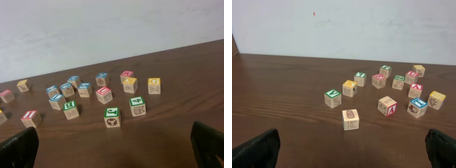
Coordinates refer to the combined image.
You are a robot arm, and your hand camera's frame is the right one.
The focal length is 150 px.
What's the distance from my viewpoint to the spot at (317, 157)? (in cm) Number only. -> 26.0
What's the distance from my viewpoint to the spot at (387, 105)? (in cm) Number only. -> 32.7
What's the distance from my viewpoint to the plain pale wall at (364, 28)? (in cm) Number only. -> 55.7
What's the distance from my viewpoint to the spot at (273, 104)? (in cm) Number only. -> 38.0
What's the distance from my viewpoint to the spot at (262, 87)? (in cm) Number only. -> 44.7
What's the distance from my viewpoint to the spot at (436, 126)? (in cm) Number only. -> 31.4
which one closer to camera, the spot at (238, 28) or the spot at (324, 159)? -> spot at (324, 159)
